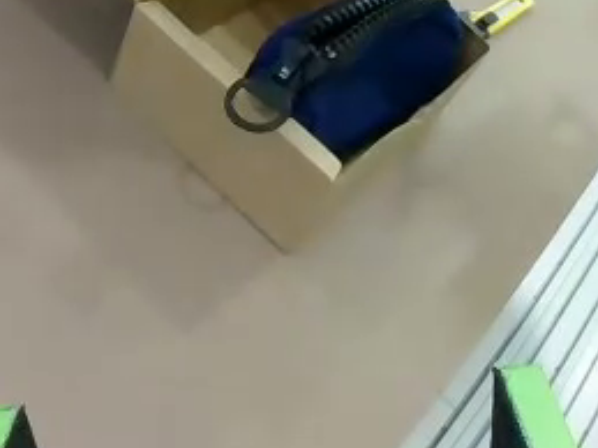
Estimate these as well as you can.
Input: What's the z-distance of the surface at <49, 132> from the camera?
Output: roughly 56 centimeters
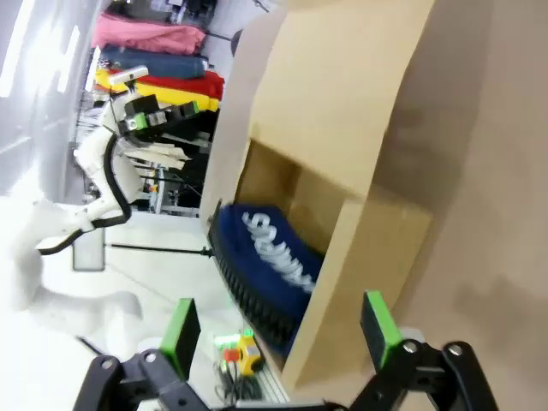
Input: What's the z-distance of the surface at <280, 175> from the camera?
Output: roughly 43 centimeters
